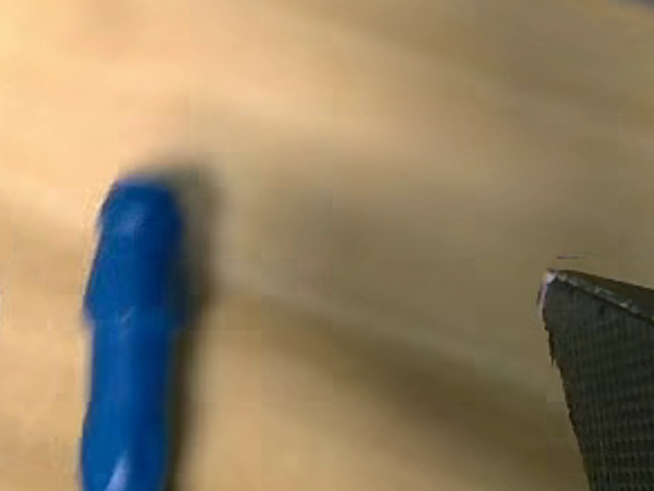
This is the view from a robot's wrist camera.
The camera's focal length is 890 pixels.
Report the depth value at the screwdriver @ (128,402).
A: 4.3 cm
B: 2.1 cm
C: 17.5 cm
D: 8.6 cm
C
Roughly how far is the screwdriver @ (128,402) from the spot at (36,50) in the actual scene?
A: 9.4 cm
B: 16.2 cm
A
Compute the depth of the spot at (108,70) in camera coordinates.
A: 35.0 cm
B: 21.2 cm
C: 12.9 cm
B
Tell me the distance between the camera and the spot at (213,489).
A: 18.7 cm
B: 9.4 cm
C: 4.7 cm
A
What's the z-distance of the spot at (369,132) from the camera?
A: 10.8 cm
B: 21.8 cm
C: 15.4 cm
D: 31.1 cm
B
Camera distance of the spot at (164,50)?
A: 21.6 cm
B: 31.6 cm
A
Distance from the spot at (369,132) to the spot at (164,50)?
A: 1.1 cm
B: 1.9 cm
C: 3.3 cm
D: 5.5 cm
D
Find the distance between the spot at (284,148) and the camera.
A: 21.3 cm
B: 12.8 cm
A
